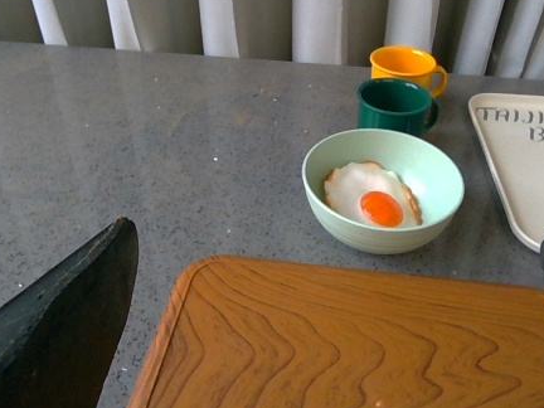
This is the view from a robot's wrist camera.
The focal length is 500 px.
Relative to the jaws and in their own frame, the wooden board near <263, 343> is 3 centimeters to the left, 21 centimeters down and 14 centimeters forward.
